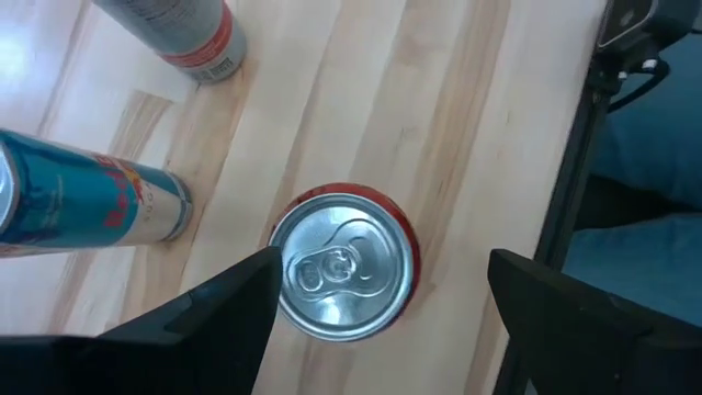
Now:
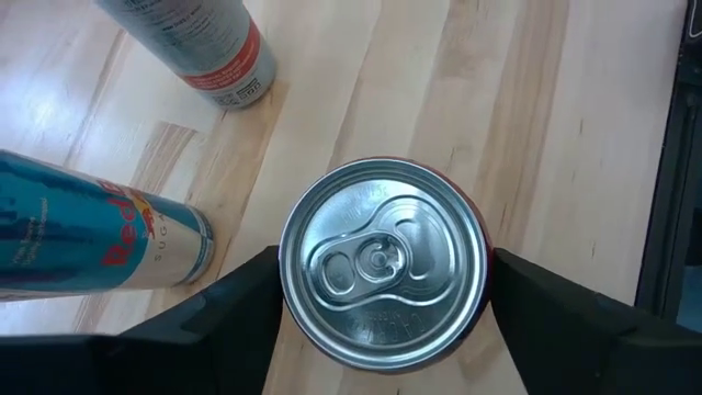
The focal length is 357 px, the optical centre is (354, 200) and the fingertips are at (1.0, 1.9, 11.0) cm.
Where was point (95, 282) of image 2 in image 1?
[98, 240]
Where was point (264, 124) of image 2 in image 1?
[236, 99]
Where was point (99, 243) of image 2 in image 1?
[101, 209]
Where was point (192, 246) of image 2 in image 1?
[174, 209]
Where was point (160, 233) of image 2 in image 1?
[148, 198]
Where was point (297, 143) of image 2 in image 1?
[266, 119]
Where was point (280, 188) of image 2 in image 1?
[250, 158]
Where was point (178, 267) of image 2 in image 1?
[162, 226]
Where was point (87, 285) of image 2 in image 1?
[92, 243]
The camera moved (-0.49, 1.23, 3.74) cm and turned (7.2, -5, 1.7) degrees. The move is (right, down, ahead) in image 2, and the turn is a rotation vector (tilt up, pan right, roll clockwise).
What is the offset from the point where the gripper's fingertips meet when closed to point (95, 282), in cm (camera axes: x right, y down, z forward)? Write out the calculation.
Match in image 1: (98, 240)
Lens distortion: small
With the camera's turn undone = (98, 240) rotated by (-7.2, 5, -1.7) degrees = (139, 290)
Disparity in x = 139 - 95 = 44 px
Pixels from centre = 139 - 354 = -215 px
Depth = (focal length · move right - pixels from centre · move ahead) / disparity = (357 · (-0.49) - (-215) · 3.74) / 44 = (-174.93 - (-804.1)) / 44 = 629.17 / 44 = 14.3 cm
Right of the camera = (x - centre x) · depth / focal length = (95 - 354) · 14.3 / 357 = -10.4 cm
Down from the camera = (y - centre y) · depth / focal length = (282 - 200) · 14.3 / 357 = 3.3 cm
Offset = (right, down, depth) - fingertips = (-10.4, 3.3, 14.3) - (1.0, 1.9, 11.0) = (-11.4, 1.4, 3.3) cm
Would closing now pinch that exact spot? no
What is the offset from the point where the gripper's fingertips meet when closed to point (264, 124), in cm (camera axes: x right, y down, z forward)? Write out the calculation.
Match in image 1: (236, 99)
Lens distortion: small
With the camera's turn undone = (236, 99) rotated by (-7.2, 5, -1.7) degrees = (270, 151)
Disparity in y = 151 - 124 = 27 px
Pixels from centre = 151 - 200 = -49 px
Depth = (focal length · move down - pixels from centre · move ahead) / disparity = (357 · 1.23 - (-49) · 3.74) / 27 = (439.11 - (-183.26)) / 27 = 622.37 / 27 = 23.1 cm
Right of the camera = (x - centre x) · depth / focal length = (264 - 354) · 23.1 / 357 = -5.8 cm
Down from the camera = (y - centre y) · depth / focal length = (124 - 200) · 23.1 / 357 = -4.9 cm
Offset = (right, down, depth) - fingertips = (-5.8, -4.9, 23.1) - (1.0, 1.9, 11.0) = (-6.8, -6.8, 12.1) cm
Would closing now pinch that exact spot? no
